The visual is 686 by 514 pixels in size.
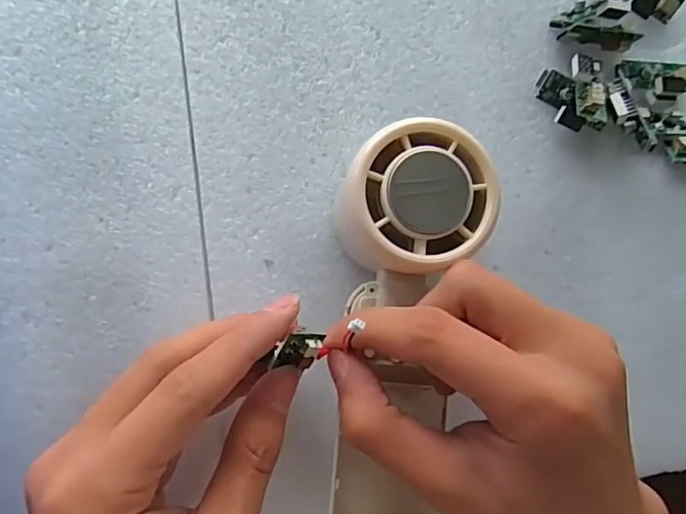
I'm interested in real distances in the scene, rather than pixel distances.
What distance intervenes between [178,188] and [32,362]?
9.3 cm

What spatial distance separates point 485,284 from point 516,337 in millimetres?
19

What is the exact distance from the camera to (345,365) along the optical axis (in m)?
0.186

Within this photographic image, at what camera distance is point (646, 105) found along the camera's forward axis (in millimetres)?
263

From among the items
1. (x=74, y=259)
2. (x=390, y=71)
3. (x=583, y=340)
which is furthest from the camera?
(x=390, y=71)

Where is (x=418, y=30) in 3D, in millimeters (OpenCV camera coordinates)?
(35, -106, 247)

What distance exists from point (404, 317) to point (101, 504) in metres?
0.105

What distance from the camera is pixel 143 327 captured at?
0.217 metres

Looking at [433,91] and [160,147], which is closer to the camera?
[160,147]

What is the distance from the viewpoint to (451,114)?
0.246 metres

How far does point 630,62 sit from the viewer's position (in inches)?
10.45

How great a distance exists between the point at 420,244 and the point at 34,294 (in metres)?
0.158

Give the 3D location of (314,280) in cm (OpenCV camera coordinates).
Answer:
(-1.3, 1.0, 23.1)

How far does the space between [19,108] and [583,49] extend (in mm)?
265

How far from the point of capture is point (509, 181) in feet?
0.811

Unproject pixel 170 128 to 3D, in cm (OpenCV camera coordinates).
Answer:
(-7.5, -5.6, 22.4)

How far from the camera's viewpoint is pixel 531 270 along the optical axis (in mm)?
249

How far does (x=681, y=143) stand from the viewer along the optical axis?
0.865ft

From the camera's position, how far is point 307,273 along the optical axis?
0.758 feet

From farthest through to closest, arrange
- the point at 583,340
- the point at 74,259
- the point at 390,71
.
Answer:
the point at 390,71 > the point at 74,259 > the point at 583,340

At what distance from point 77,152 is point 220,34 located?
8.0cm

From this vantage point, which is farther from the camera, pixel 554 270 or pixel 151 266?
pixel 554 270

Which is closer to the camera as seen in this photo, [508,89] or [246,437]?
[246,437]
